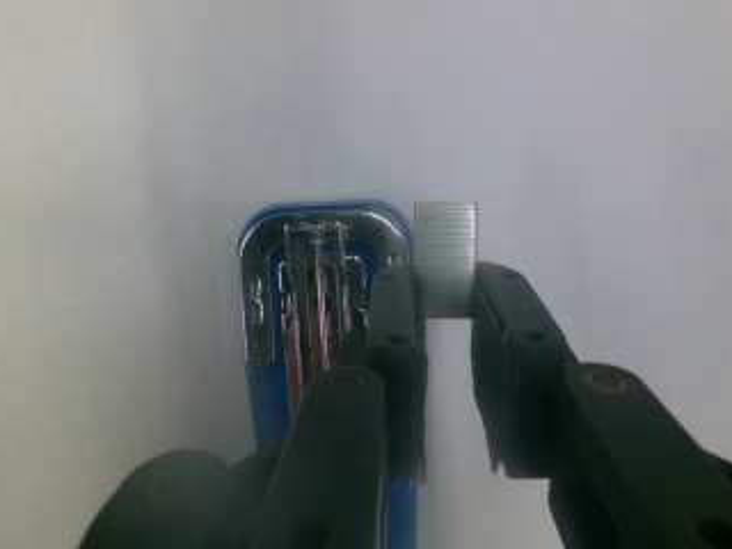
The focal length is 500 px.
the spot at <621, 117> depth value = 17.0 centimeters.
the spot at <92, 472> distance from viewpoint = 17.7 centimeters.
the metal staple channel at <309, 293> to the spot at <97, 378> straight line = 8.4 centimeters.
